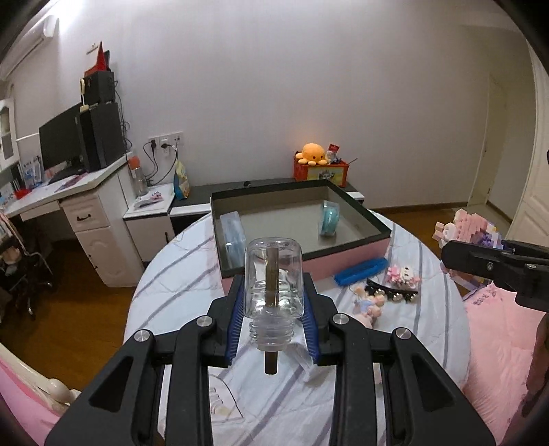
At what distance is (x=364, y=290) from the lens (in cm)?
28.4

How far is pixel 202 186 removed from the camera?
1372mm

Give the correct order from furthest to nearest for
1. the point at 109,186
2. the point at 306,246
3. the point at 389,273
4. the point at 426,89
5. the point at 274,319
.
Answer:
the point at 426,89 → the point at 109,186 → the point at 306,246 → the point at 389,273 → the point at 274,319

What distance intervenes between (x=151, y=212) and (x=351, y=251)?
105.9cm

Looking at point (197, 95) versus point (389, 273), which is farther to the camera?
point (197, 95)

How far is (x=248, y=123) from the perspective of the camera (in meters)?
1.223

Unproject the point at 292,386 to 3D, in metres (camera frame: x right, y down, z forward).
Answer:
(0.026, 0.170, 0.175)

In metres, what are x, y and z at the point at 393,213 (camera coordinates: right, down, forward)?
(1.233, -0.113, 1.829)

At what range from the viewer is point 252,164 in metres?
1.378

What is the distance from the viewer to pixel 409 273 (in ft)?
0.891

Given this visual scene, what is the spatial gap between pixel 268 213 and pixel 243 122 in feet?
3.234

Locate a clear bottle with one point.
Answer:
(273, 280)

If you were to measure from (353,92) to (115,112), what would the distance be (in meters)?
1.561

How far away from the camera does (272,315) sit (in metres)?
0.095

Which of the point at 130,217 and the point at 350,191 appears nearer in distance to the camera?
the point at 130,217

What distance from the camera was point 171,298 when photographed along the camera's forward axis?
0.274 metres

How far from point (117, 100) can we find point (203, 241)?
130.6 centimetres

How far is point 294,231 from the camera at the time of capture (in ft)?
1.329
